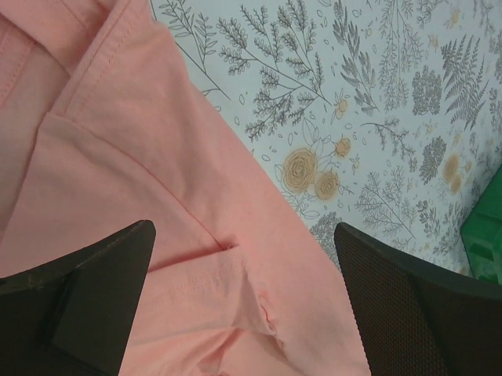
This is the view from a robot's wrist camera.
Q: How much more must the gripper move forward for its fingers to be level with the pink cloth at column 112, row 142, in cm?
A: About 4.3 cm.
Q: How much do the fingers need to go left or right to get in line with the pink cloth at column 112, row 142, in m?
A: Left: 0.070 m.
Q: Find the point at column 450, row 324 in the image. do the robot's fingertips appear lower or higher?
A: Higher.
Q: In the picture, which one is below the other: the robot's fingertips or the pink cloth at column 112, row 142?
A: The robot's fingertips.
